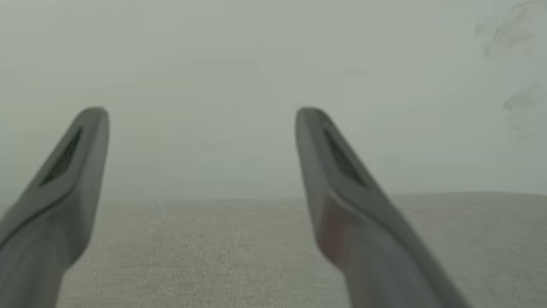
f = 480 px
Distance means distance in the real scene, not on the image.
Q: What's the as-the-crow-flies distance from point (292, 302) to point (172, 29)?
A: 36.6 cm
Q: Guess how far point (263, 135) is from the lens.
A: 63.0 cm
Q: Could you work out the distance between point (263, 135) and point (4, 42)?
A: 36.0 cm
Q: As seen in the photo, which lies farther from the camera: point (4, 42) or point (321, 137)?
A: point (4, 42)
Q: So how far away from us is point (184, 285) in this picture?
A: 34.5 cm
